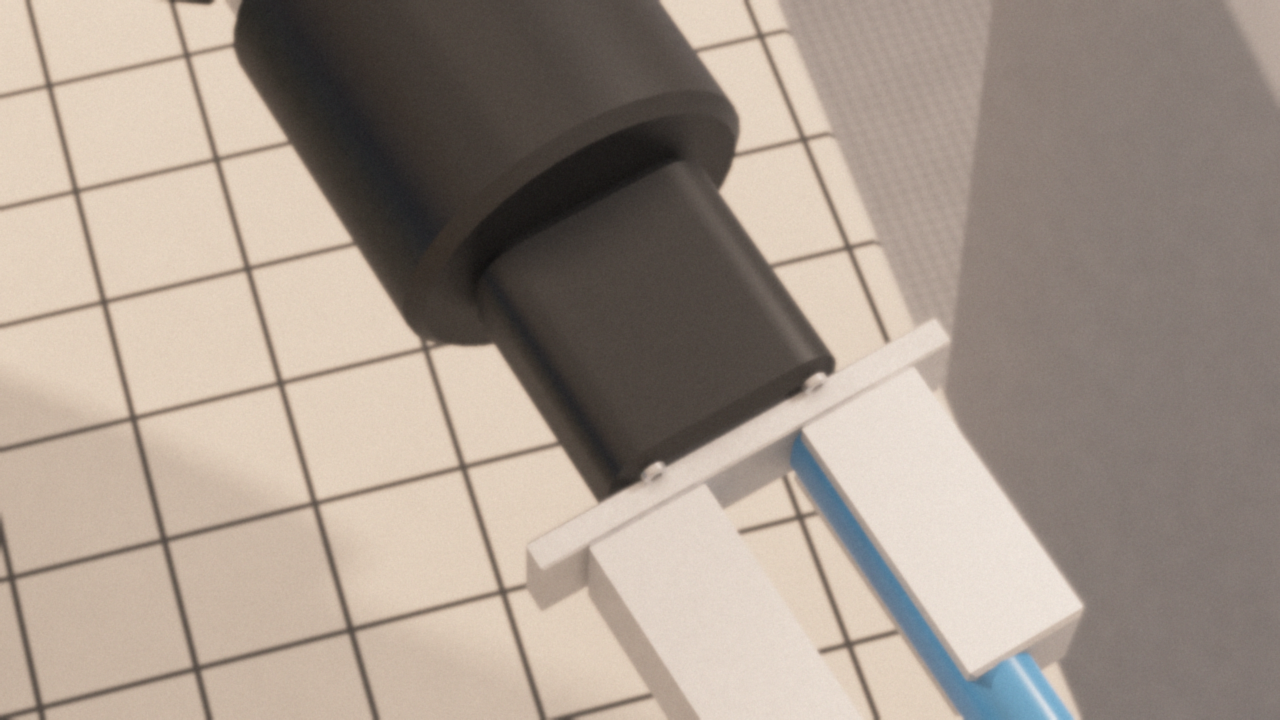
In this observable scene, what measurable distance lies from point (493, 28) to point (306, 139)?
0.152 ft

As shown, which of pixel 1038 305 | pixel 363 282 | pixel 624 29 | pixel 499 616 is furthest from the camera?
pixel 1038 305

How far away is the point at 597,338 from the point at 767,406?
0.033 m

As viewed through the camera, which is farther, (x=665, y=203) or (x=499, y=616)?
(x=499, y=616)

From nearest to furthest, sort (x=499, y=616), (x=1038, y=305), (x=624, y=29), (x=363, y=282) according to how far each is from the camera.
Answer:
(x=624, y=29), (x=499, y=616), (x=363, y=282), (x=1038, y=305)

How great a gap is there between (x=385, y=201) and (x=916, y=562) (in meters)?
0.116

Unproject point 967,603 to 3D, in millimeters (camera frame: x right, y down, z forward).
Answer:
(57, 43, 597)

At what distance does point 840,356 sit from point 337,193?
271mm

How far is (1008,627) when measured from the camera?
59.6 centimetres

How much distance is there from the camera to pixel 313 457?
34.00 inches

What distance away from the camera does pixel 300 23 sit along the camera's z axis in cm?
63.0

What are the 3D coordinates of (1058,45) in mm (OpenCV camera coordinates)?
(178, -134, 1451)

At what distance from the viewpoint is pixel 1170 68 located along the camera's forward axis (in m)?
1.319

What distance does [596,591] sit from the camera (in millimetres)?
612

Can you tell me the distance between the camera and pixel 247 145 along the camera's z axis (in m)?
0.922

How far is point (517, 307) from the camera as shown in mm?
618

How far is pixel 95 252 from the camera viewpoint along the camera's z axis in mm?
902

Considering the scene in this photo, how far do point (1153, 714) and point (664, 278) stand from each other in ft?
3.189

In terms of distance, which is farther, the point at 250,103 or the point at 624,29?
the point at 250,103

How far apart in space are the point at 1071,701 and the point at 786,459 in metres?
0.224

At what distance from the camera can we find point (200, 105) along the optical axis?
0.931 metres

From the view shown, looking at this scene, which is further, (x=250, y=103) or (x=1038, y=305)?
(x=1038, y=305)

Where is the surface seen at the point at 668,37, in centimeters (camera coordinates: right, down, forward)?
(0.5, -5.9, 63.0)
